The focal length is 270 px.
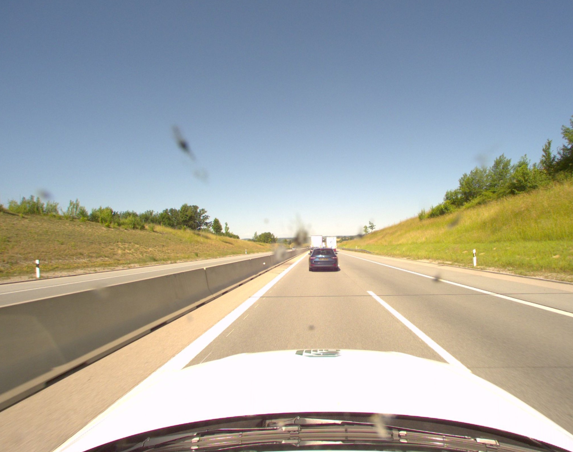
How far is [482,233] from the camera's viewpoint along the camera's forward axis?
69.1 feet

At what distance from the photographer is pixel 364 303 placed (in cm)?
683

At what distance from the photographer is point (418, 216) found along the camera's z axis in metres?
52.3

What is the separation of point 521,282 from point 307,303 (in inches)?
363

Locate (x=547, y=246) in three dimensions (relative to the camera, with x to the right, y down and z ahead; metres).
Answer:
(14.32, 1.10, 13.55)

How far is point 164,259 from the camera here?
34582 millimetres

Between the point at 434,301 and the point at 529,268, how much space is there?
9938 mm

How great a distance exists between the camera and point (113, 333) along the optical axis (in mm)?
4635

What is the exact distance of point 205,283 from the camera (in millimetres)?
8603

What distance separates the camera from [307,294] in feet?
27.3

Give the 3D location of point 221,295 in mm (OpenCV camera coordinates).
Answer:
(-2073, 2280, 9140)

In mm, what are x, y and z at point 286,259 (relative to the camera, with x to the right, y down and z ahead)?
(147, 3666, 29890)

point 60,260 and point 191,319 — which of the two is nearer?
point 191,319

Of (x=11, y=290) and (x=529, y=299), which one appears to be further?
(x=11, y=290)

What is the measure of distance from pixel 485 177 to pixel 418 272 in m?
32.1

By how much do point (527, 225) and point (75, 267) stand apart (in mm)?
33032

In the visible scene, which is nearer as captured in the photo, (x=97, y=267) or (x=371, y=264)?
(x=371, y=264)

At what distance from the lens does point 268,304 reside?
23.4 feet

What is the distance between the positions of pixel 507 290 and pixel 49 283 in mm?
20410

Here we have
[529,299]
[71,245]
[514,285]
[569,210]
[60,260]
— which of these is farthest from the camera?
[71,245]

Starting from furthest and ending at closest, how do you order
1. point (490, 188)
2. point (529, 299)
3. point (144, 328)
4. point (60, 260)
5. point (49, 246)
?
point (490, 188) > point (49, 246) > point (60, 260) > point (529, 299) > point (144, 328)

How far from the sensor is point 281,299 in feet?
25.1

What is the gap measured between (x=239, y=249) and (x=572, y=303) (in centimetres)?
7114
